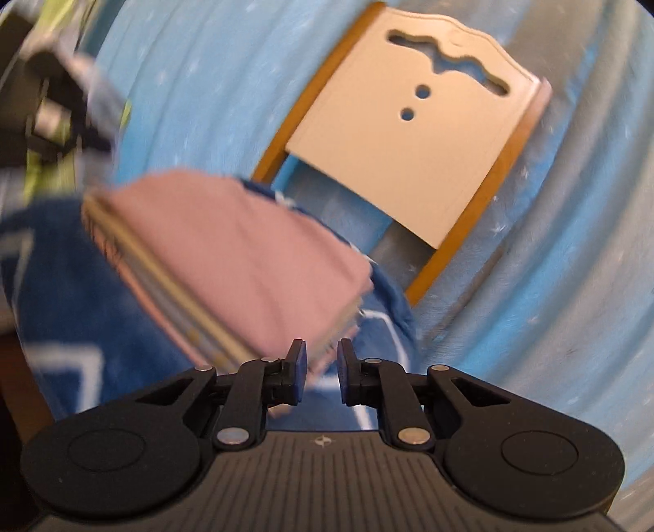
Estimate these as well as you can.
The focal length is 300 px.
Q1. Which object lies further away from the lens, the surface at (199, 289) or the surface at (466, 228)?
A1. The surface at (466, 228)

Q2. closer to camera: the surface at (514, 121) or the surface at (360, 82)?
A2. The surface at (514, 121)

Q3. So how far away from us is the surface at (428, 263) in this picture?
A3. 48.8 centimeters

